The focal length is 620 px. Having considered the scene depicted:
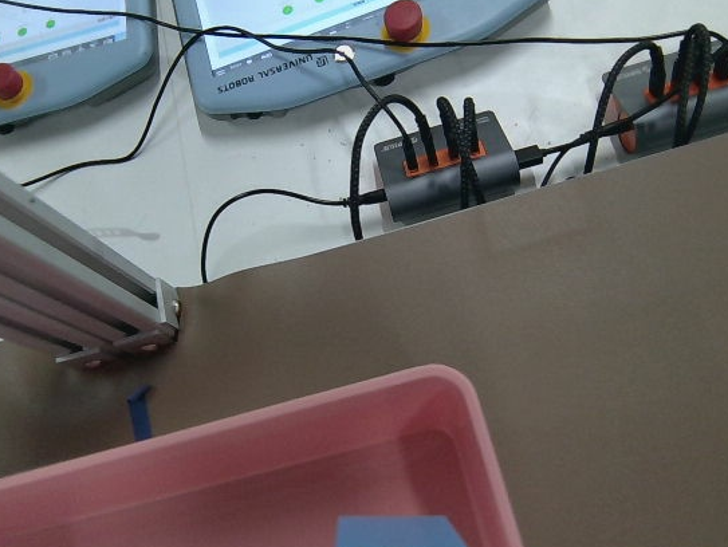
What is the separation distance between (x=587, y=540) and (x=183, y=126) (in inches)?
17.33

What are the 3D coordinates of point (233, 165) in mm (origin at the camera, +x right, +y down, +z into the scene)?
(-108, -90, 515)

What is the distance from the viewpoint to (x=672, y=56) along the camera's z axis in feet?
1.45

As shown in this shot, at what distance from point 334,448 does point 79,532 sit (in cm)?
14.4

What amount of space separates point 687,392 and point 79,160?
49.8 cm

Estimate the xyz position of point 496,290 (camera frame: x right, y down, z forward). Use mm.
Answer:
(71, 9, 332)

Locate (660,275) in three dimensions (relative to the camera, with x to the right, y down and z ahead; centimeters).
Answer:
(15.2, 0.1, 32.1)

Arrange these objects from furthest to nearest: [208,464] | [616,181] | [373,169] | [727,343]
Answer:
[373,169], [616,181], [727,343], [208,464]

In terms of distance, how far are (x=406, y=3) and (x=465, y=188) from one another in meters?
0.18

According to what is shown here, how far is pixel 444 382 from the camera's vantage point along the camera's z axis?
0.22 metres

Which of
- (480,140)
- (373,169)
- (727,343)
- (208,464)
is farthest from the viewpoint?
(373,169)

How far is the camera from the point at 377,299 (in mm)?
340

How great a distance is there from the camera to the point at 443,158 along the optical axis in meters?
0.45

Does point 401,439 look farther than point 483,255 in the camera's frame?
No

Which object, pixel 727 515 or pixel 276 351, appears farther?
pixel 276 351

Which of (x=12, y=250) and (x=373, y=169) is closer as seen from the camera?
(x=12, y=250)

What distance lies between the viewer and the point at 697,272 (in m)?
0.32

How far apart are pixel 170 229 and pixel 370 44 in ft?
0.71

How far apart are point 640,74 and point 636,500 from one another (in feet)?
1.02

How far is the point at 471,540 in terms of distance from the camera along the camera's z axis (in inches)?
11.42

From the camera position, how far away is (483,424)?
209mm

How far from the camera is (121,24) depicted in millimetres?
549

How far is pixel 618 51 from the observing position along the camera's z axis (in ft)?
1.61
